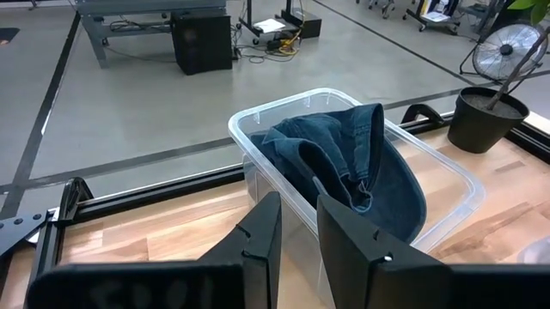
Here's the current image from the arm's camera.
1. What's the camera's distance to the blue denim hat @ (x=344, y=163) (feet)? Just the number.
1.1
2. How far away does the point at (x=120, y=148) sit from the point where this was shot (feet)? Just the number.
5.9
3. Distance of the point at (x=178, y=180) from the lens (feet)? Just the number.
1.5
4. I'd like the distance from the camera to the point at (x=163, y=210). [feet] Just the number.
1.4
